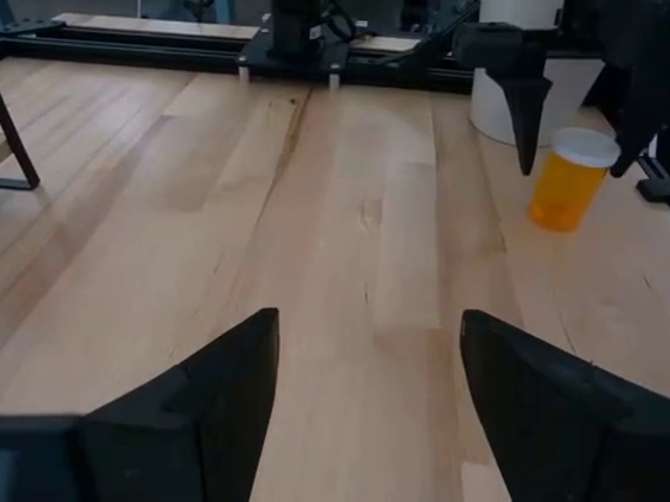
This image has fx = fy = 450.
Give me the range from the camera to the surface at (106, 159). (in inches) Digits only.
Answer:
15.8
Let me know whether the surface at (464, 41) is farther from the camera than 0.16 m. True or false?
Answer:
True.
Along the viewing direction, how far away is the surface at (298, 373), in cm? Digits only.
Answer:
24.9
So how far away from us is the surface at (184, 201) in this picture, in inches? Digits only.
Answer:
14.2
